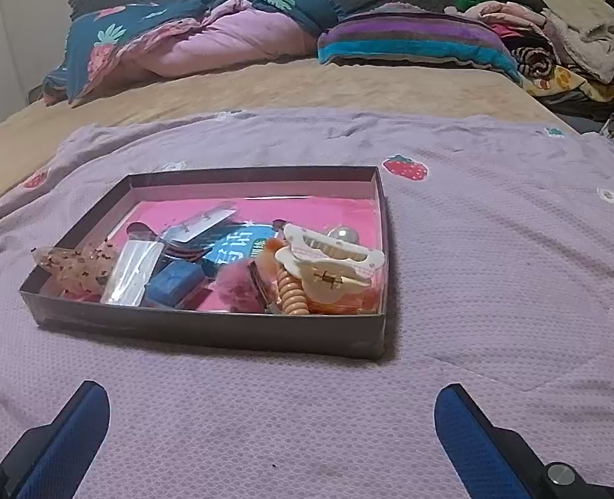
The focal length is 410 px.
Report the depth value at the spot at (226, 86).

The estimated depth of the spot at (226, 86) from the camera is 102 cm.

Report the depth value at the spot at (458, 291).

The estimated depth of the spot at (458, 291) from the camera is 30 cm.

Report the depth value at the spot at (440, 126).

The estimated depth of the spot at (440, 126) from the camera is 62 cm.

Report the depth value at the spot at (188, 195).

The estimated depth of the spot at (188, 195) from the camera is 47 cm.

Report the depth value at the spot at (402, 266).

The estimated depth of the spot at (402, 266) from the camera is 34 cm.

